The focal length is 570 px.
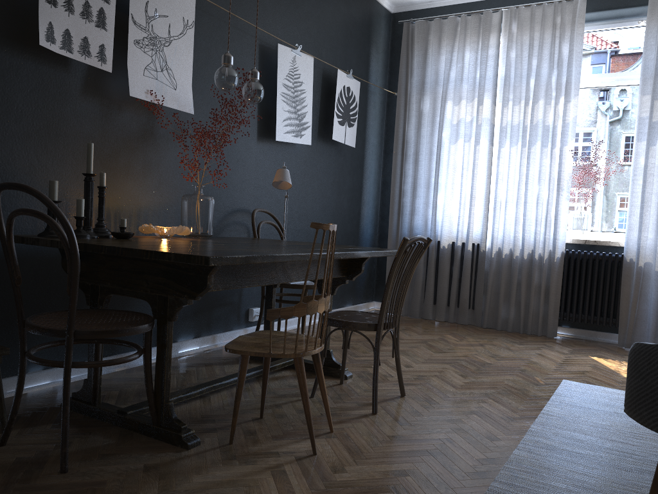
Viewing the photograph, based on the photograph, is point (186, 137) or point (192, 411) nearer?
point (192, 411)

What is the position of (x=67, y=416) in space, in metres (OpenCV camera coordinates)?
(-0.85, 0.52, 1.86)

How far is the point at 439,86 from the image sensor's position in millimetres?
5260

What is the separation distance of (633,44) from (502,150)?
1.37 meters

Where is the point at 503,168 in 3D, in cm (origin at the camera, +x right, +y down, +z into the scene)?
(151, -76, 493)

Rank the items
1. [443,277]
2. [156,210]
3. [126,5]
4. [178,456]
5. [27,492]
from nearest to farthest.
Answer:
[27,492] → [178,456] → [126,5] → [156,210] → [443,277]

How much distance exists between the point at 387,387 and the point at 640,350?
5.30 feet

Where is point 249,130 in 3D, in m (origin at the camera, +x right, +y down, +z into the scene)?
(-0.54, -0.85, 3.87)

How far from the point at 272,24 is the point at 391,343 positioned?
7.93 feet

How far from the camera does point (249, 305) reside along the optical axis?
13.2 feet

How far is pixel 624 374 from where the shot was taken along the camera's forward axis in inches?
143

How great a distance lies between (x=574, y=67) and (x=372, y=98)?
1.77 meters

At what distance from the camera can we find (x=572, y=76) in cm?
464

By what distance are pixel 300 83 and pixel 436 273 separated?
7.13ft

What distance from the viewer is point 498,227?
16.3 feet

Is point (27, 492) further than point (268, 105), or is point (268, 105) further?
point (268, 105)

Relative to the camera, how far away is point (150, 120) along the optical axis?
3126 mm

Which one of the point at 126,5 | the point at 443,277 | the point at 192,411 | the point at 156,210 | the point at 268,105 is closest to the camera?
the point at 192,411

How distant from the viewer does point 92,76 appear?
2794 mm

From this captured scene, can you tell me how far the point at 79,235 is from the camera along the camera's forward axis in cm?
232

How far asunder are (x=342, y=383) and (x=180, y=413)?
3.02ft

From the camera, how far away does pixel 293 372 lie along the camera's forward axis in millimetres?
3213

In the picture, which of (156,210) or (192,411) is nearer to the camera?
(192,411)
